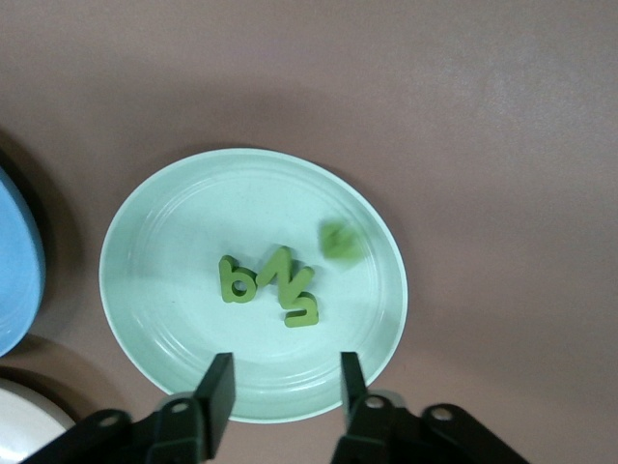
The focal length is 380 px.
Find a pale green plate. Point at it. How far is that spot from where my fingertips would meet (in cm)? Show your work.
Where the fingertips would meet: at (286, 369), depth ≈ 16.4 cm
Pale green plate: at (154, 243), depth ≈ 24.4 cm
Forward = object depth - fingertip depth = 24.4 - 16.4 = 8.0 cm
Right of the fingertips ≈ -9.2 cm
Down from the fingertips ≈ -5.3 cm
Straight-line distance = sqrt(forward^2 + right^2 + down^2) = sqrt(8.0^2 + (-9.2)^2 + (-5.3)^2) = 13.3 cm
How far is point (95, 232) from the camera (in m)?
0.26
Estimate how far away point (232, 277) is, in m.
0.25
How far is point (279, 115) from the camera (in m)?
0.23
